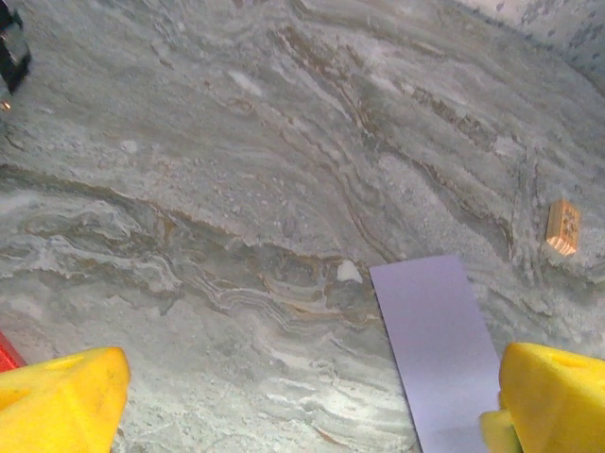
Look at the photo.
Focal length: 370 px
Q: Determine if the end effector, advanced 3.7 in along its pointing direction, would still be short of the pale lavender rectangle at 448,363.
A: Yep.
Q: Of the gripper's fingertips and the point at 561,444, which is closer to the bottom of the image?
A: The point at 561,444.
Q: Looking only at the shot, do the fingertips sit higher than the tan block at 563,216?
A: Nope.
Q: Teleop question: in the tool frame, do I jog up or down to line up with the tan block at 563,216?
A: Down.
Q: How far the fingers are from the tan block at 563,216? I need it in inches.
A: Around 16.8 in.
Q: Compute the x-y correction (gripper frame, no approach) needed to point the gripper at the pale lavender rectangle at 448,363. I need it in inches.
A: Right: 4.2 in / down: 5.9 in.
